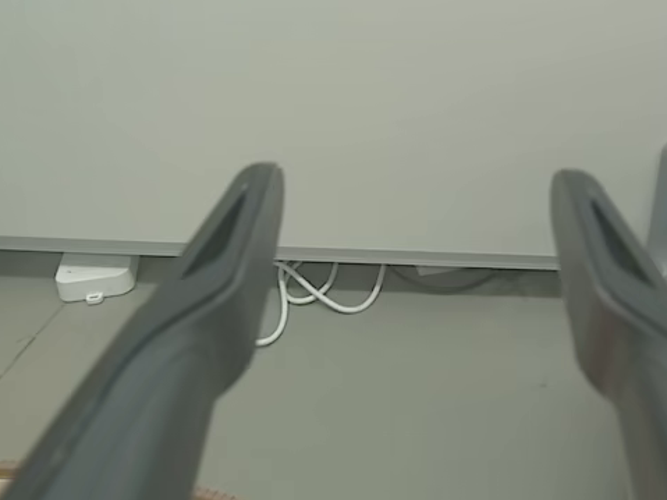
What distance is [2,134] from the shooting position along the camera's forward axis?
830 mm

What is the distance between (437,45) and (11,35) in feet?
1.508

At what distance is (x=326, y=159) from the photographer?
0.768m

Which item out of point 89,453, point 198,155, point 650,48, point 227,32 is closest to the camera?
point 89,453

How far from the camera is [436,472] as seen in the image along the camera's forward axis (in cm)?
67.4

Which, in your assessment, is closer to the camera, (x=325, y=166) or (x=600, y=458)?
(x=600, y=458)

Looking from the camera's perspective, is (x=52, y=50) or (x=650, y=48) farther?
(x=52, y=50)

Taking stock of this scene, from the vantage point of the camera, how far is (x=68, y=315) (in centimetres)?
91.5

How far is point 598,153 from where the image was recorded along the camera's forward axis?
0.699 meters

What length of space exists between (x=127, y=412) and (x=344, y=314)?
0.798 metres

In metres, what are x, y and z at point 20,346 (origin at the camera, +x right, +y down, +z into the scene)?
(-0.370, 0.110, 0.877)

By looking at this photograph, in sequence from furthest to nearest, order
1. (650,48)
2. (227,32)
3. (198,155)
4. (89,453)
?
(198,155), (227,32), (650,48), (89,453)

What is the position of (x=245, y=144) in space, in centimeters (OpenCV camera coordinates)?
(-9.9, -12.1, 77.6)

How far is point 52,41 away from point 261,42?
23.1 centimetres

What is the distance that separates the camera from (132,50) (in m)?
0.732

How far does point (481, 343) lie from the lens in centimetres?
80.0

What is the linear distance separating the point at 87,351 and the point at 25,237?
0.599ft

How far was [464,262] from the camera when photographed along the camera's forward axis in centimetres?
81.7

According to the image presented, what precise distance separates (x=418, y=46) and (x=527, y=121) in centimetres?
14.2

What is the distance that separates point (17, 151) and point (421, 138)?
0.479 m

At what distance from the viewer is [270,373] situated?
2.612 feet

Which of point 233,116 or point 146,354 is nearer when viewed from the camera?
point 146,354

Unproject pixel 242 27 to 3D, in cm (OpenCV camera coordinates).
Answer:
(-9.5, -23.0, 69.2)
